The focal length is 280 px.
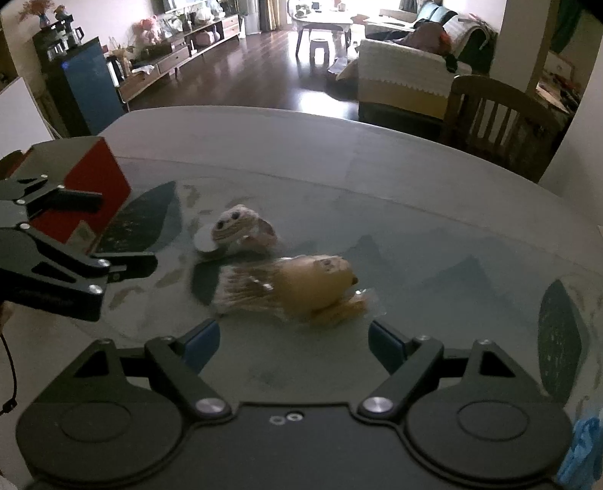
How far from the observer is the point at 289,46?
3070 mm

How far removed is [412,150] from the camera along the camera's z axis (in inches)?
16.60

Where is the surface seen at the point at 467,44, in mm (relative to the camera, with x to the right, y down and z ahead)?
(1019, -1247, 1183)

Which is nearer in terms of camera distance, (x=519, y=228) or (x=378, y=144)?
(x=519, y=228)

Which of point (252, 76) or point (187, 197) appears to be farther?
point (252, 76)

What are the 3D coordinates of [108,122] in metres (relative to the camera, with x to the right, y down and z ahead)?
(-1.630, -1.073, 1.836)

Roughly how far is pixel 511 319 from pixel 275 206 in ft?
1.06

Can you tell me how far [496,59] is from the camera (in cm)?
115.8

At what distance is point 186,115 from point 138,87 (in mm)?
2357

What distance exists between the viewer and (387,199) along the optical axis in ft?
1.18

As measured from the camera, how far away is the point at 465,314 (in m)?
0.26

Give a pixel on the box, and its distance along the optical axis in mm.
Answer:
(112, 177), 335 mm

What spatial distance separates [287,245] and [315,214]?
0.184ft

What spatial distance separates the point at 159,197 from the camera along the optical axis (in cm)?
37.2

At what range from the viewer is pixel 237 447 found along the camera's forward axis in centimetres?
4.4

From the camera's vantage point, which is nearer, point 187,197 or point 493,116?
point 187,197

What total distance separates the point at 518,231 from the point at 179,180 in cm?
51.1

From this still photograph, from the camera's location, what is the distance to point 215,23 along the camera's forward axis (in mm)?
2760
